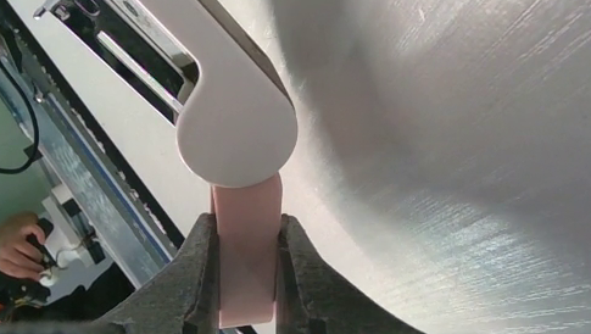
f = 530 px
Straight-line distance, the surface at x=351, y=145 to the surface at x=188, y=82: 4.3 centimeters.
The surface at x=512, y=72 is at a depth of 8.4 centimeters.
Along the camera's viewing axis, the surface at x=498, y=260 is 11.2 centimeters out.
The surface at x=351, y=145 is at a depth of 13.0 centimeters.
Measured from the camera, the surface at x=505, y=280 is 11.4 centimeters away.
